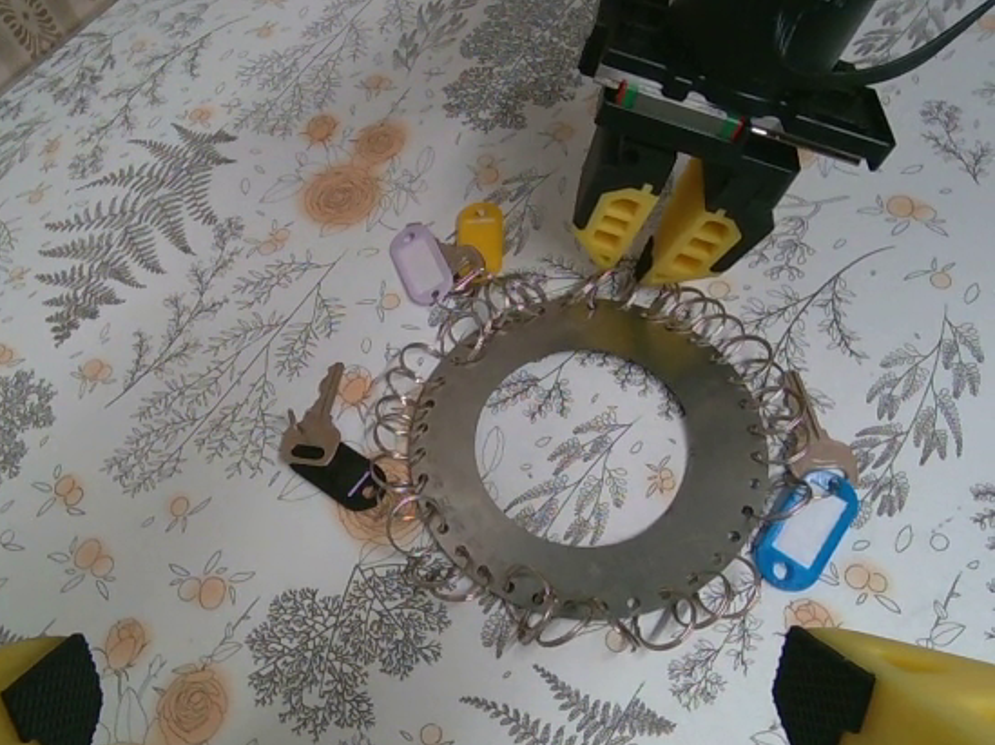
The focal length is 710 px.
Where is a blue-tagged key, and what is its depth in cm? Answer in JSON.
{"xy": [805, 512], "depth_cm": 25.9}
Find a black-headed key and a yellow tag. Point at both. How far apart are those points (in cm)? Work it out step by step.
Black-headed key: pixel (328, 446), depth ≈ 30.0 cm
Yellow tag: pixel (483, 238), depth ≈ 33.9 cm
Gap across the image ≈ 11.9 cm
Depth gap = 33.9 − 30.0 = 3.9 cm
Straight-line distance = √(gap across the image² + depth gap²) = √(11.9² + 3.9²) = 12.5 cm
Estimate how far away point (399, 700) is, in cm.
25.1
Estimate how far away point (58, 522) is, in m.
0.307
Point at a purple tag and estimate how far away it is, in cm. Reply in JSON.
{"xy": [419, 263], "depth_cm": 33.9}
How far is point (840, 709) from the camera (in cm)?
8.1
